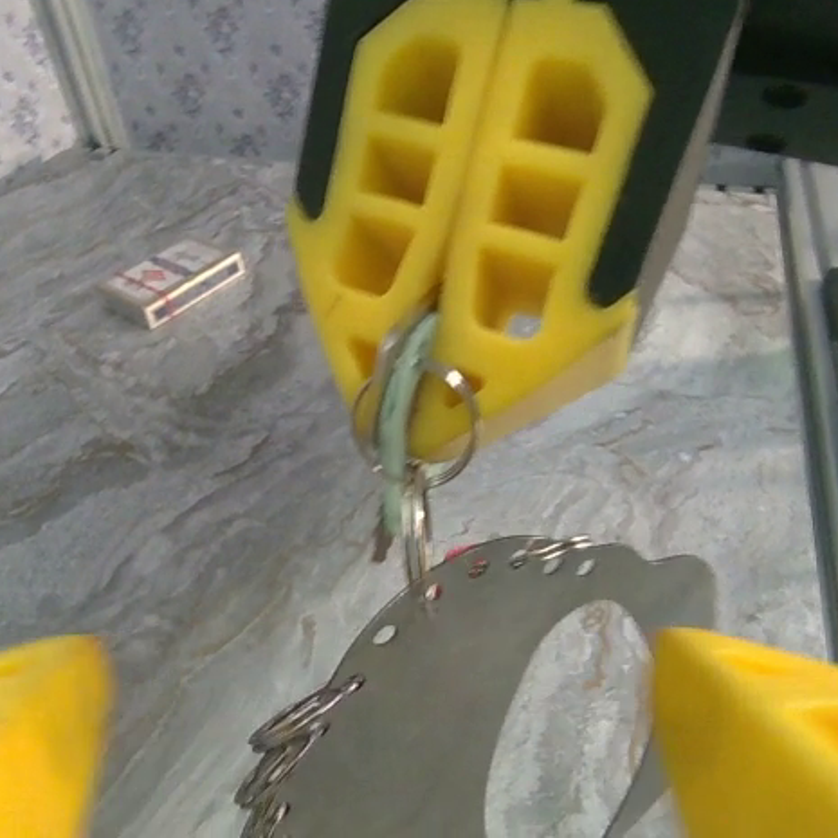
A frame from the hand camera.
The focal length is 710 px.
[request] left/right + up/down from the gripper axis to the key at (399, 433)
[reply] Right by 0.1 in, up by 1.0 in
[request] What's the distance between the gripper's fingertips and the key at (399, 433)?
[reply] Roughly 1.3 in
